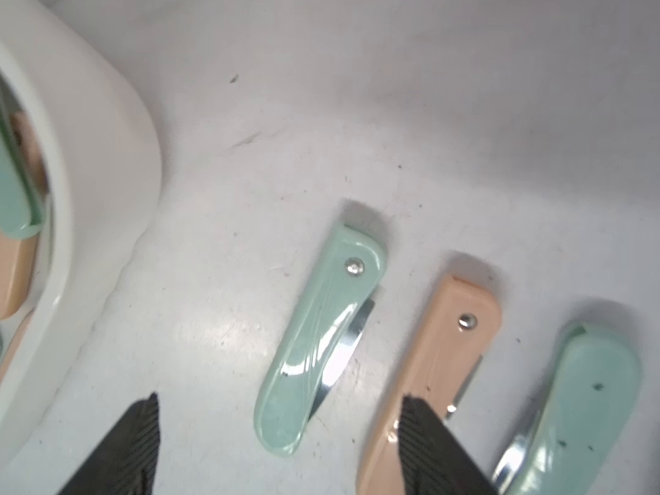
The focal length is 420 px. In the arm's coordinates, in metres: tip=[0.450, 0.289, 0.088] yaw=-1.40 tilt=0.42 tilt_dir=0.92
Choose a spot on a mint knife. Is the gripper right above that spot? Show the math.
Mint knife: at (315, 329)
Going straight down, the gripper lands at: (327, 309)
Gap right in the image ≈ -0.004 m
Gap up in the image ≈ -0.008 m
Image right, in the arm's axes = (cos(yaw), sin(yaw)) = (cos(-1.40), sin(-1.40)) = (0.170, -0.985)
Image up, in the arm's axes = (-sin(yaw), cos(yaw)) = (0.985, 0.170)
Move = gap right · image right + gap up · image up = -0.004 · (0.170, -0.985) + (-0.008) · (0.985, 0.170) = (-0.009, 0.003) m
Goal = tip + move = (0.450, 0.289) + (-0.009, 0.003) = (0.441, 0.292) m
Length of the move = √((-0.009)² + 0.003²) = 0.009 m
Lined up (within 0.02 m)? 0.009 < 0.02, so yes
